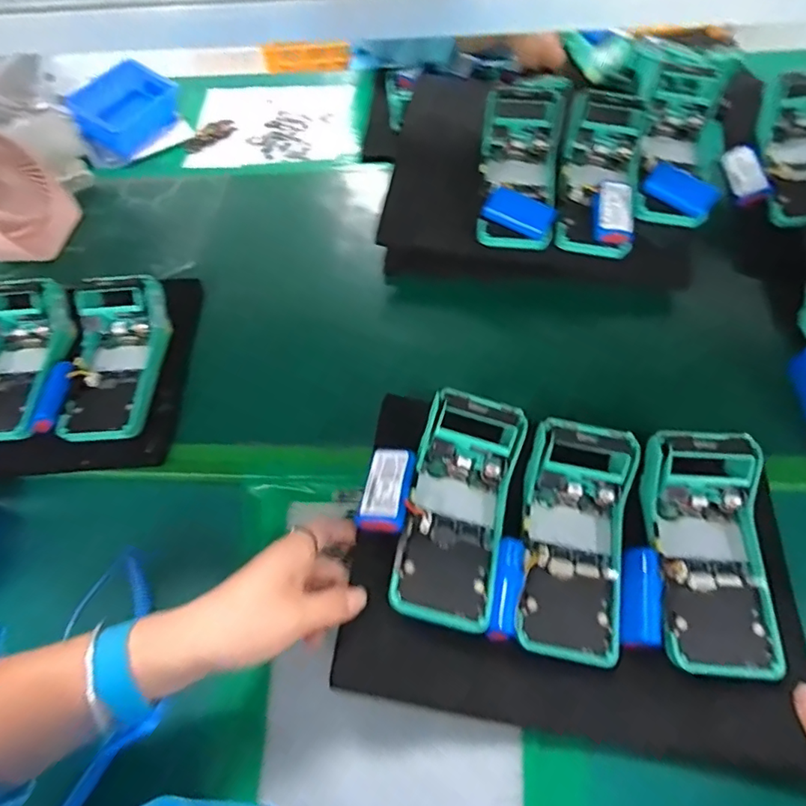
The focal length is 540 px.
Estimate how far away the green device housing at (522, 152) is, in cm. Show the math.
Endpoints: (533, 76), (513, 250)
Physical size ≈ 19.3 cm
Size in the image = √((533 - 513)² + (250 - 76)²) = 175 px
Depth = focal length × physical size / size in the image = 540 × 19.3 / 175 = 59.6 cm
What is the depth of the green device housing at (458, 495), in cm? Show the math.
Endpoints: (480, 397), (435, 624)
Physical size ≈ 17.8 cm
Size in the image = √((480 - 435)² + (624 - 397)²) = 231 px
Depth = focal length × physical size / size in the image = 540 × 17.8 / 231 = 41.6 cm
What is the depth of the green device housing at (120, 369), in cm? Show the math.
Endpoints: (128, 275), (105, 441)
Physical size ≈ 16.6 cm
Size in the image = √((128 - 105)² + (441 - 275)²) = 168 px
Depth = focal length × physical size / size in the image = 540 × 16.6 / 168 = 53.4 cm
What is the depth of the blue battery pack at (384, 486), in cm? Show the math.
Endpoints: (395, 449), (376, 532)
Physical size ≈ 6.6 cm
Size in the image = √((395 - 376)² + (532 - 449)²) = 85 px
Depth = focal length × physical size / size in the image = 540 × 6.6 / 85 = 41.9 cm
